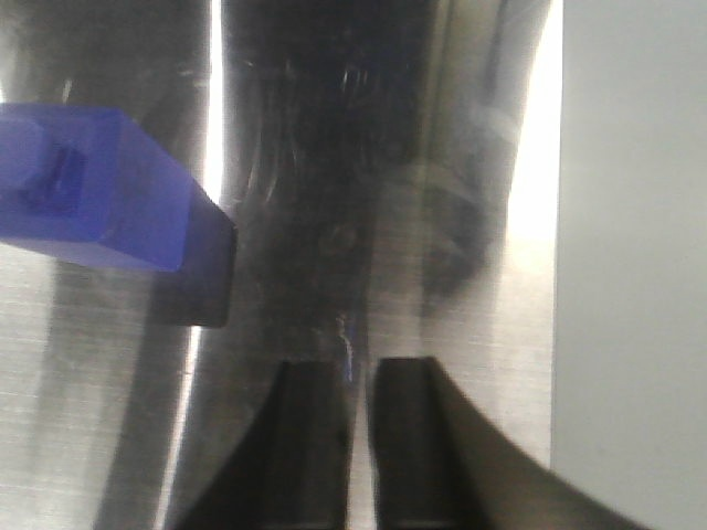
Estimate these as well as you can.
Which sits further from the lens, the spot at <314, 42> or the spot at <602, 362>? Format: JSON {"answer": "spot at <602, 362>"}
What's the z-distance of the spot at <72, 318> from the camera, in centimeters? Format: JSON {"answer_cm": 23.7}
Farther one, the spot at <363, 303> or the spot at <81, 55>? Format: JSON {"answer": "spot at <81, 55>"}
